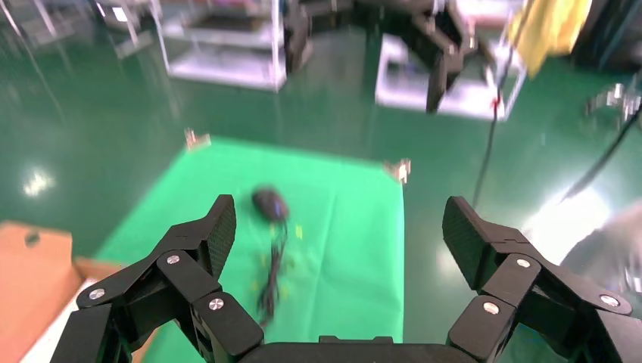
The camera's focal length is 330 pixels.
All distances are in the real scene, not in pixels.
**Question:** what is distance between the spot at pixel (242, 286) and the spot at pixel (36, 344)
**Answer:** Roughly 0.304 m.

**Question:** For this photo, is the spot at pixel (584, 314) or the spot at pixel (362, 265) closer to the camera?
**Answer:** The spot at pixel (584, 314) is closer.

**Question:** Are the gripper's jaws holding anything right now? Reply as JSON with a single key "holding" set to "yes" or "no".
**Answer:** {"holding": "no"}

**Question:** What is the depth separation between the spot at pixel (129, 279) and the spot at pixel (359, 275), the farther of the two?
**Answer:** Just about 0.481 m.

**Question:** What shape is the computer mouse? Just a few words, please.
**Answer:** A rounded oval

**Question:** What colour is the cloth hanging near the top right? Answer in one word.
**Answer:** Yellow

